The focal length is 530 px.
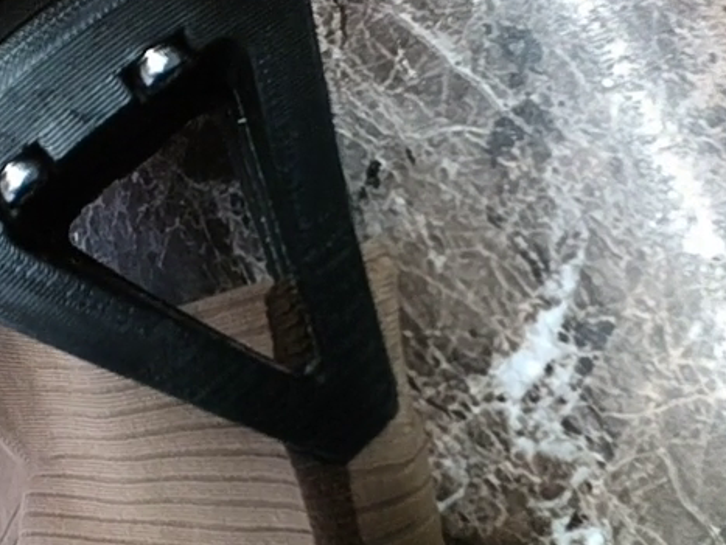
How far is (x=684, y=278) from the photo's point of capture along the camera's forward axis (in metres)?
0.084

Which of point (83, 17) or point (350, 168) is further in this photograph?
point (350, 168)

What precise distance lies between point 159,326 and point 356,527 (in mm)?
52

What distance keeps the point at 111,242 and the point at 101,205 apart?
0.034ft

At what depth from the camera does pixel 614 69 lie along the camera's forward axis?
0.088m

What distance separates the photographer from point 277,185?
67 mm

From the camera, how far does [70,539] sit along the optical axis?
0.122 metres

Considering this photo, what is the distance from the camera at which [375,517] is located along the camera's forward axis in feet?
0.289

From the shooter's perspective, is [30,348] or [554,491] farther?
[30,348]

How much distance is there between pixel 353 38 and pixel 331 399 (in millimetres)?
73

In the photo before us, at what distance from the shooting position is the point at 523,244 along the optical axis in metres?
0.094

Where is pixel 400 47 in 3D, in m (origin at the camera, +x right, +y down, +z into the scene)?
(0.007, -0.045, 0.101)

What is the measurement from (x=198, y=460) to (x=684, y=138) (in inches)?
4.81

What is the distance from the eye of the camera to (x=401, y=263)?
101 mm

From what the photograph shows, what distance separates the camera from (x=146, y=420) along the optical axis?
11.8 cm

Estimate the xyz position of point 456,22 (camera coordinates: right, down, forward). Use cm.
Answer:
(1.8, -5.0, 9.8)

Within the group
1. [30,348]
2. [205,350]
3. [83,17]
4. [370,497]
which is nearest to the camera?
[83,17]

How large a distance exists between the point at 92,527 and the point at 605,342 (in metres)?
0.135

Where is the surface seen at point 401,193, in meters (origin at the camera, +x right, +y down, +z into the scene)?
(0.007, -0.015, 0.101)

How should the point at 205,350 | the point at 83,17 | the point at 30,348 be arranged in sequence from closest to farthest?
the point at 83,17
the point at 205,350
the point at 30,348

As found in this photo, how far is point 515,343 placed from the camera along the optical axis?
0.094 metres

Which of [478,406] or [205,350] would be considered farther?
[478,406]

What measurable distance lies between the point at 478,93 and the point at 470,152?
1.2 centimetres
